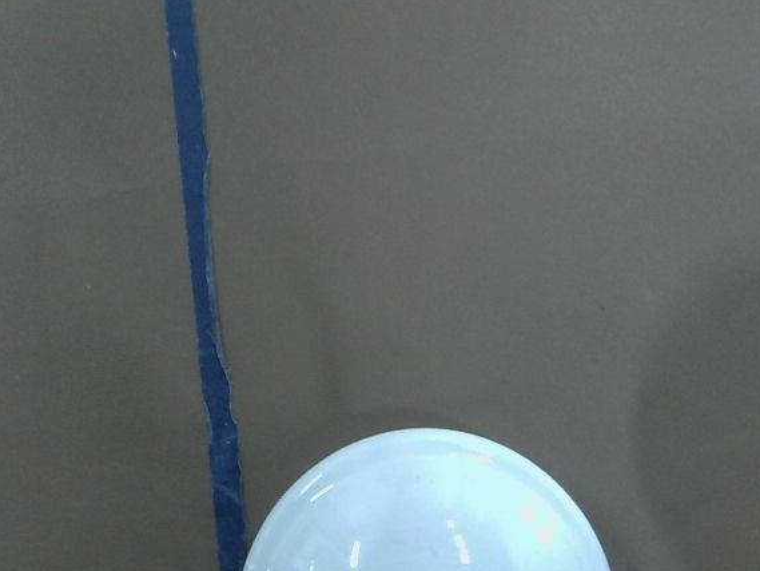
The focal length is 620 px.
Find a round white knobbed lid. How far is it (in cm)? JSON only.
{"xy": [422, 527], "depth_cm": 17.4}
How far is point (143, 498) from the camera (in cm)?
19.0
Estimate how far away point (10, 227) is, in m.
0.20
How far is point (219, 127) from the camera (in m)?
0.20
